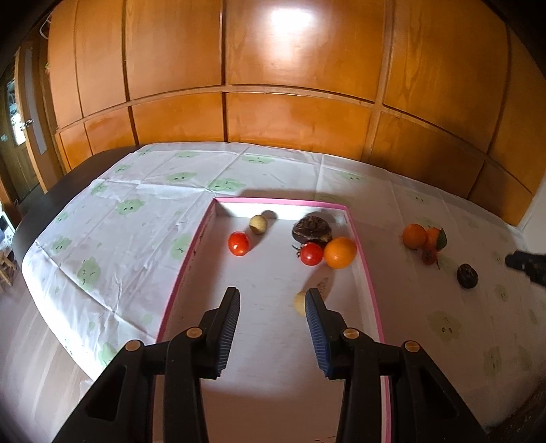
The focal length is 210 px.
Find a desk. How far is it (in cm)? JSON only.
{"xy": [137, 218], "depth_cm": 29.3}
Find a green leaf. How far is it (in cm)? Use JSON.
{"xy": [442, 240], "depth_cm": 24.0}
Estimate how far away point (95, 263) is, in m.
0.223
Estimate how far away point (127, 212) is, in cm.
30.6
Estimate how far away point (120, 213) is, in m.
0.303
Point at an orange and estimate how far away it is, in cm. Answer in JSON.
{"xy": [340, 252], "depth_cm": 21.5}
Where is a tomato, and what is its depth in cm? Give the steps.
Location: (311, 253)
Opposite edges: (300, 250), (322, 258)
Apparent span = √((322 − 300)² + (258 − 250)²) = 23 px
True span ≈ 2.6 cm
Depth = focal length × true span ÷ apparent span = 210 × 2.6 ÷ 23 = 23.7 cm
